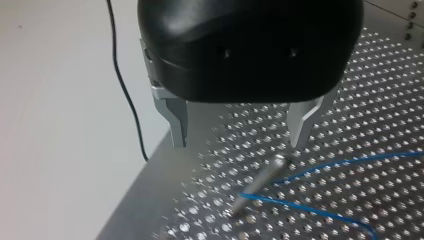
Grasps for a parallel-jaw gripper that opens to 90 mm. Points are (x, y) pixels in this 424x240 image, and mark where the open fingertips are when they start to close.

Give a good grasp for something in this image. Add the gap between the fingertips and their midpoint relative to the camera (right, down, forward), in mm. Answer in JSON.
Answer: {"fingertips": [[240, 161], [295, 191]], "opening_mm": 45, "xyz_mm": [38, 34, 222]}

